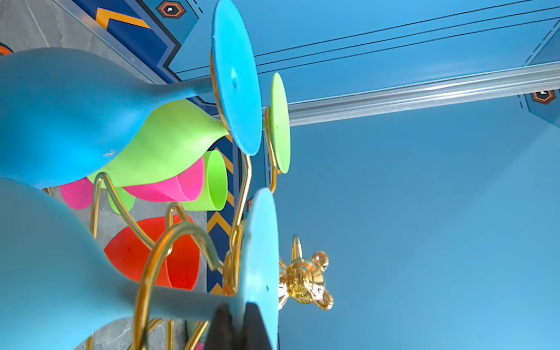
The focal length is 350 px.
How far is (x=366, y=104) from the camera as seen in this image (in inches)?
35.33

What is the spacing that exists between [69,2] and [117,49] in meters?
0.115

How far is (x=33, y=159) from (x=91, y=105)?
0.043 m

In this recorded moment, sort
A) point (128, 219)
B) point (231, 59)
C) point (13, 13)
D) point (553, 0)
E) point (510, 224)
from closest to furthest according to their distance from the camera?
point (231, 59) → point (128, 219) → point (13, 13) → point (553, 0) → point (510, 224)

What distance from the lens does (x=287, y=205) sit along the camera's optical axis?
3.039ft

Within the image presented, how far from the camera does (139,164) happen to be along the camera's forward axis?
0.278 metres

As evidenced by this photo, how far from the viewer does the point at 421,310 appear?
2.717 feet

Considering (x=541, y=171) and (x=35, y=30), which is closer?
(x=35, y=30)

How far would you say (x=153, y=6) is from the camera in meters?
0.514

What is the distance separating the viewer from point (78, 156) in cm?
18.6

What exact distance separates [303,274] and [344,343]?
27.94 inches

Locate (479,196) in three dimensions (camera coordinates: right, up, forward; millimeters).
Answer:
(427, -36, 841)

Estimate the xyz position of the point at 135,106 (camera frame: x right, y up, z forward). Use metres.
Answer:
(-0.081, 0.036, 0.187)

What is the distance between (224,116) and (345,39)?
57.3 centimetres

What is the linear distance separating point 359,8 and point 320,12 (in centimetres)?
6.5

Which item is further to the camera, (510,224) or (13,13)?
(510,224)

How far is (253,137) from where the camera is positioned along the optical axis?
0.189 meters

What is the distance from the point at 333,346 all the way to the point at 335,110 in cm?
50.3

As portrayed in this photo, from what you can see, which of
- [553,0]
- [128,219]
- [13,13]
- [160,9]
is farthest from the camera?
[553,0]

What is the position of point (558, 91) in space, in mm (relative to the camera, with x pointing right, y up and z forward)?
(610, 180, 843)

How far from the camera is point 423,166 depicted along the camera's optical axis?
87.6 cm

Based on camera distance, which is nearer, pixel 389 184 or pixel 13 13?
pixel 13 13

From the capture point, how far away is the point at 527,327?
2.581 ft
